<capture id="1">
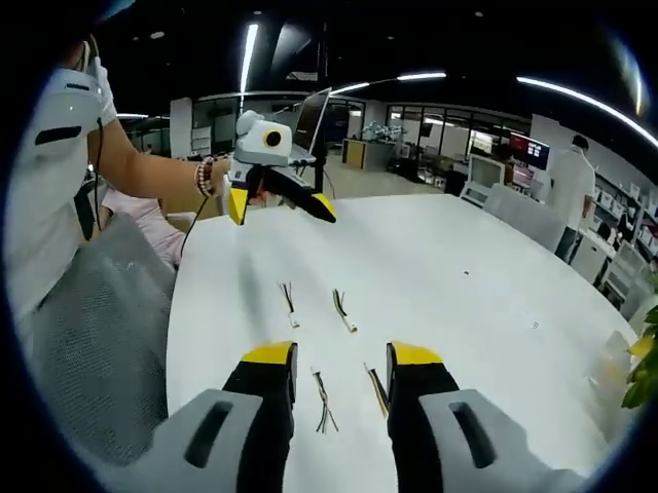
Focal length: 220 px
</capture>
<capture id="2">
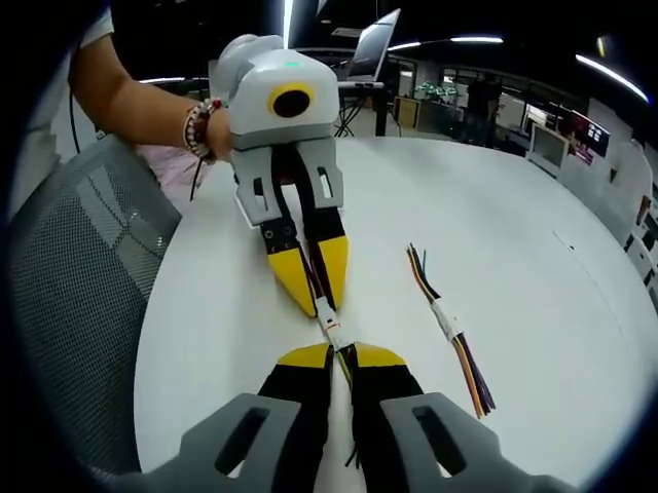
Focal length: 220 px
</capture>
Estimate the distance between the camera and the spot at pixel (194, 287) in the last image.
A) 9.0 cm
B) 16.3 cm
B) 16.3 cm

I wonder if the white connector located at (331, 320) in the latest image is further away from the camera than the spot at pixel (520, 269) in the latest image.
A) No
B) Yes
A) No

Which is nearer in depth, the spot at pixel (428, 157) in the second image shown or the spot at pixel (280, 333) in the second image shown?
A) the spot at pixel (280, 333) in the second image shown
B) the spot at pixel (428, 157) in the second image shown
A) the spot at pixel (280, 333) in the second image shown

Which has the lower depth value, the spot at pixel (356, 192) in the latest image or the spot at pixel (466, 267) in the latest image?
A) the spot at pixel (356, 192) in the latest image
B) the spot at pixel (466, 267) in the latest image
B) the spot at pixel (466, 267) in the latest image

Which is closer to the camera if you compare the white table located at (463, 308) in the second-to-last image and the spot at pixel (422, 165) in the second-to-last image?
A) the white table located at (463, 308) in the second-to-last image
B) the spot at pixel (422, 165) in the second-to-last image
A) the white table located at (463, 308) in the second-to-last image

